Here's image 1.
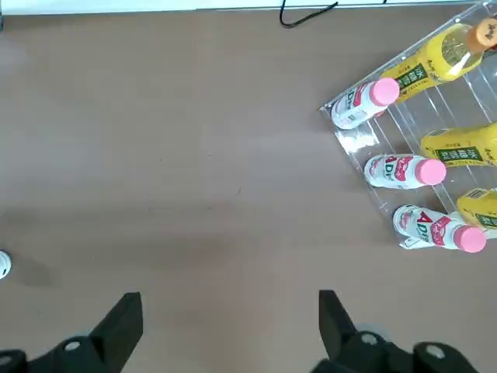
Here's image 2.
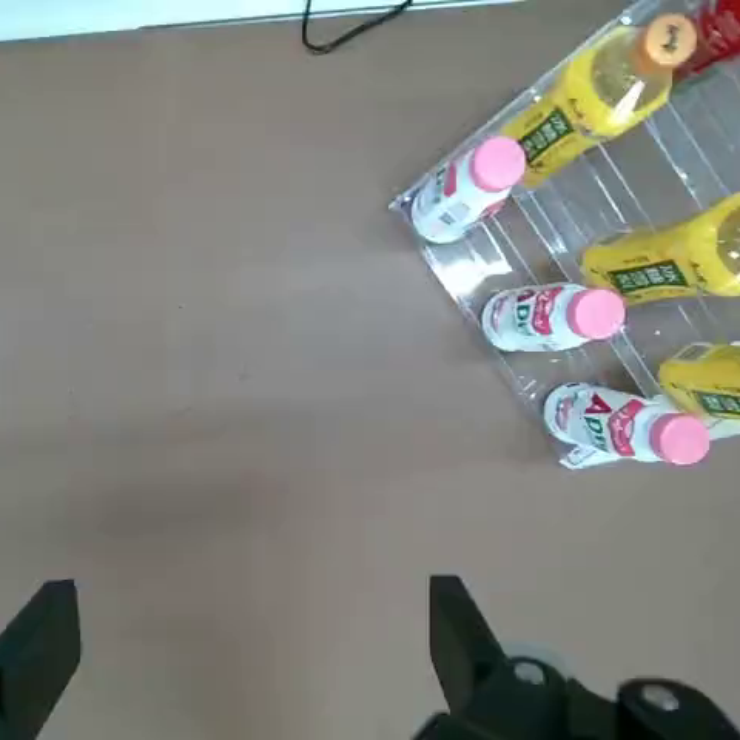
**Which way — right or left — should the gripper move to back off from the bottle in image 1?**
left

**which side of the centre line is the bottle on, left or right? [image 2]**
right

